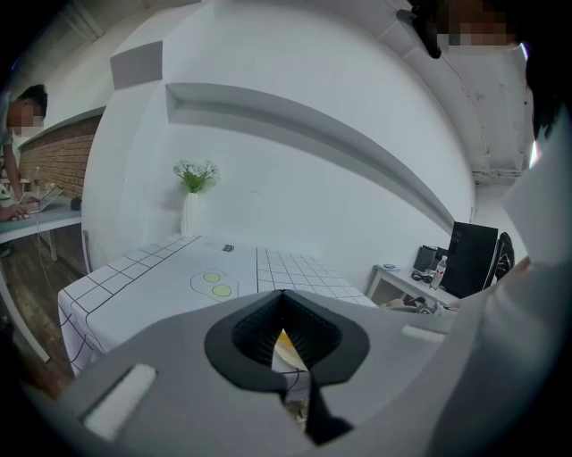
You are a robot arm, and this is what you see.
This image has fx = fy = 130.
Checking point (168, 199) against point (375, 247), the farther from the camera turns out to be point (375, 247).
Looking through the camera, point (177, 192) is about 59 centimetres away.
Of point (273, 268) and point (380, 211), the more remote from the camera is point (380, 211).
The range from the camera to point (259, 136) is 62 centimetres.
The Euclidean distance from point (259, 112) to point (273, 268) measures 79 centimetres.
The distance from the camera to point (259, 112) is 59 centimetres.
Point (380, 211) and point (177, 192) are 128 centimetres apart.
